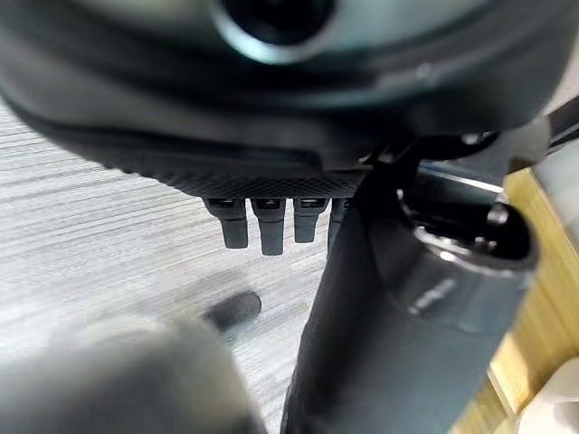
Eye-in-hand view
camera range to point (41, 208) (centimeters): 48.7
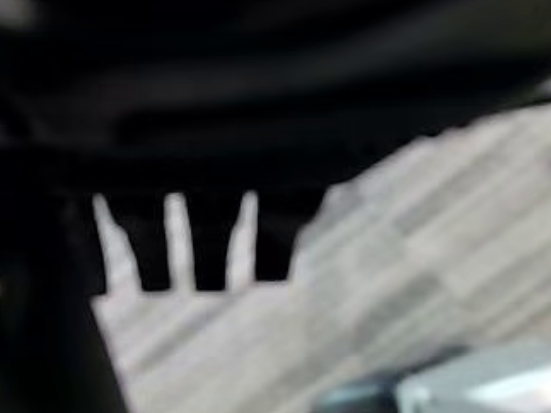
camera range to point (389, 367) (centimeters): 58.6
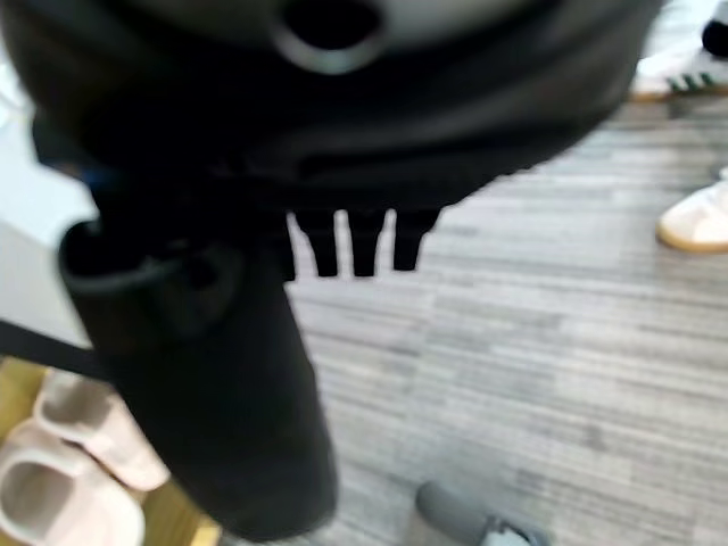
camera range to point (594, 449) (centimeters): 48.5
